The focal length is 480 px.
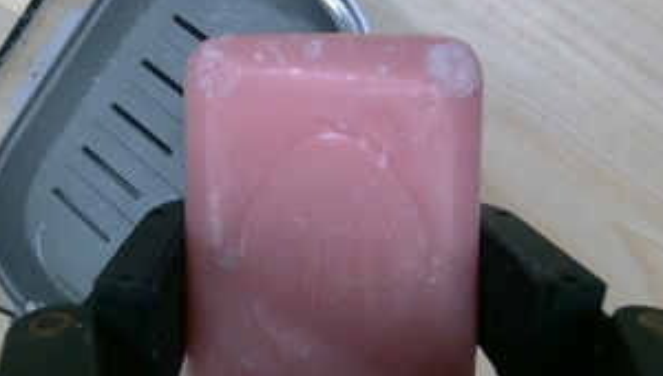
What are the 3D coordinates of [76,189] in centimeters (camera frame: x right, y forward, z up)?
(-7.9, 14.2, 0.0)

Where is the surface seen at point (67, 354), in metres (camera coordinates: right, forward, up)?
(-0.034, 0.058, -0.021)

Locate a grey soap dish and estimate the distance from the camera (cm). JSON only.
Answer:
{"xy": [93, 149], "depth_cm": 14.3}

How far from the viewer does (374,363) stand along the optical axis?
8.2cm

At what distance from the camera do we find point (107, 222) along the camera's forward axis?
14.1 cm

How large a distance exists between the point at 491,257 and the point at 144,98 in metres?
0.108

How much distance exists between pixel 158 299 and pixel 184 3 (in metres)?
0.104

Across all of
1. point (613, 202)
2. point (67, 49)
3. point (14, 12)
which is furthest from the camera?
point (613, 202)

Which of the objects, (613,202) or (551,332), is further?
(613,202)

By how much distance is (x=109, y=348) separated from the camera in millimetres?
68

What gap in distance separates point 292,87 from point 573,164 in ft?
0.479

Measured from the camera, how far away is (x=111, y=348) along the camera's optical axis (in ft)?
0.222

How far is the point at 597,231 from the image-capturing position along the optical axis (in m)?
0.192

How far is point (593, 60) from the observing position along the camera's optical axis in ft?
0.603

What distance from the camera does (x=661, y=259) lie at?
0.642ft

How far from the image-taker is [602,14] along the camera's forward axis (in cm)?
18.2

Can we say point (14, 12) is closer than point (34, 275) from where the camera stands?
No

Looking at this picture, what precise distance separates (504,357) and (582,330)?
1.3 centimetres
